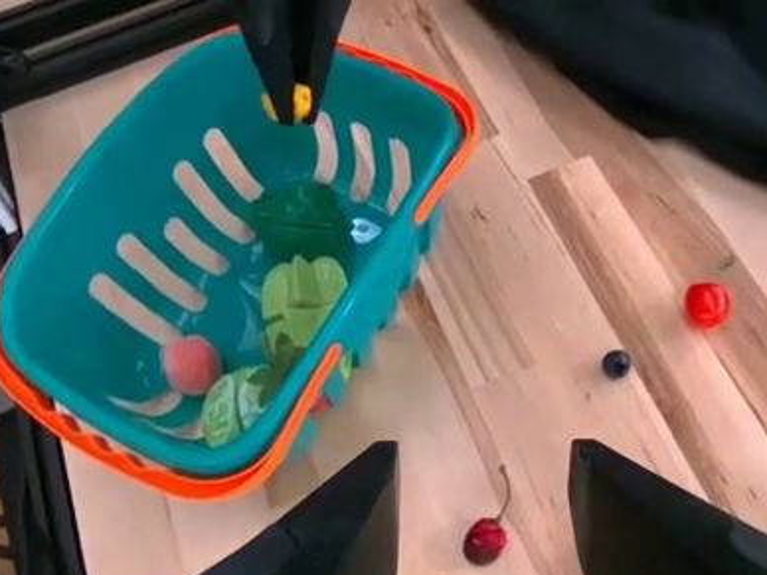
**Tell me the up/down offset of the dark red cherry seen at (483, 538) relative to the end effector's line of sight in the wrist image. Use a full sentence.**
In the end effector frame, the vertical misalignment between the approach axis and the dark red cherry seen at (483, 538) is 0.139 metres down.

